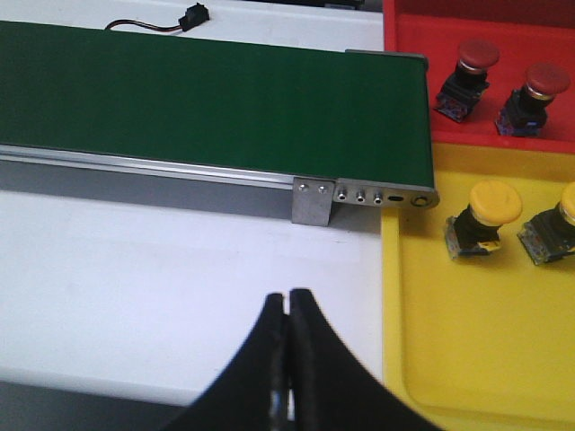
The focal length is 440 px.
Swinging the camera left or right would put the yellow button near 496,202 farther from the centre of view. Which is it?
left
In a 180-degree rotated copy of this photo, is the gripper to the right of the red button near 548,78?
yes
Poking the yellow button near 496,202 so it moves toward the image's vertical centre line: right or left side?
right
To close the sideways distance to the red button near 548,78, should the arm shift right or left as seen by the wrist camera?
right
